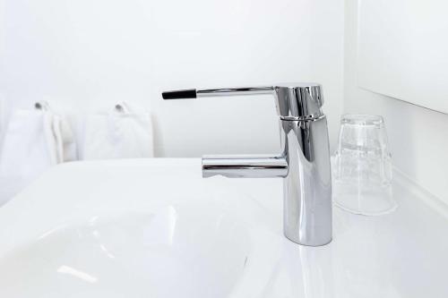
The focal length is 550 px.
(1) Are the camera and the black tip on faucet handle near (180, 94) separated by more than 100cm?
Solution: No
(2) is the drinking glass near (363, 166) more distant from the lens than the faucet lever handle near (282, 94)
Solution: Yes
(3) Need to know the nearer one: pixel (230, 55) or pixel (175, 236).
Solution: Pixel (175, 236)
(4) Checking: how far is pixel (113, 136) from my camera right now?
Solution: 76.9cm
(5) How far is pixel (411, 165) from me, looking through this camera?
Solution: 58.1cm
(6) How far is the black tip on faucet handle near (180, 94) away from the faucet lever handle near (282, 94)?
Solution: 10.4cm
